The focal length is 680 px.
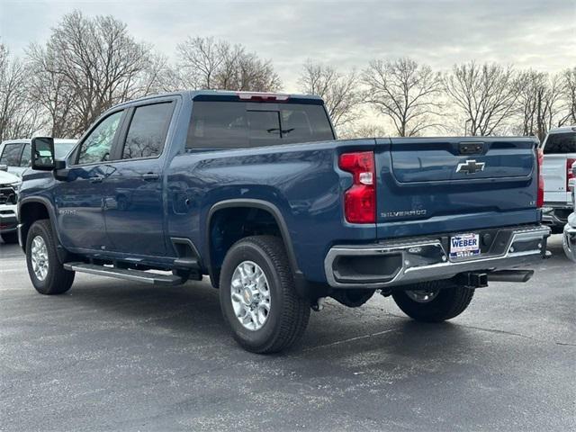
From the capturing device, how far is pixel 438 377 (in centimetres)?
440

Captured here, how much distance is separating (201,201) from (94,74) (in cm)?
4923

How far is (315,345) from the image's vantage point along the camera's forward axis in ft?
17.1

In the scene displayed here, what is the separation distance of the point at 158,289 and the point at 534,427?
16.7 feet

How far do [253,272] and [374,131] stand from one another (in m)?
52.4

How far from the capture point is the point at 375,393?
4.10 meters

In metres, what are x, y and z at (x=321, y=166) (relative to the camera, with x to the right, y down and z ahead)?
(0.21, -0.32, 4.29)

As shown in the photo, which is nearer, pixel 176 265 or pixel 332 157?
pixel 332 157

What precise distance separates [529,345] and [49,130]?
4533 cm

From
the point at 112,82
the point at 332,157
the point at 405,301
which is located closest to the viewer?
the point at 332,157

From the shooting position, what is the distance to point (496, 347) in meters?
5.09

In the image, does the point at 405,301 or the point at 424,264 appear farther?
the point at 405,301

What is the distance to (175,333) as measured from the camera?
5.68 metres

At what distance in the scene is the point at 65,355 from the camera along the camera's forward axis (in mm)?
5020

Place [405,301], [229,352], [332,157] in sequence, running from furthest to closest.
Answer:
[405,301], [229,352], [332,157]

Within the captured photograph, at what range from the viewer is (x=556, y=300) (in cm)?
685

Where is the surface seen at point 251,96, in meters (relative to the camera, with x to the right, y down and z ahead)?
(-0.33, -1.09, 6.21)

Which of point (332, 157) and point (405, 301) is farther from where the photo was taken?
point (405, 301)

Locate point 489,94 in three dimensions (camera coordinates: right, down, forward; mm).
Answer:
(18130, -10992, 61156)

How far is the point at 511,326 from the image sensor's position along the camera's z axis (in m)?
5.75

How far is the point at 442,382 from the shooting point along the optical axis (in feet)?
14.1

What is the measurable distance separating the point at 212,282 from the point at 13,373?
5.28 ft

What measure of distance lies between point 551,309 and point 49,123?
45.1m
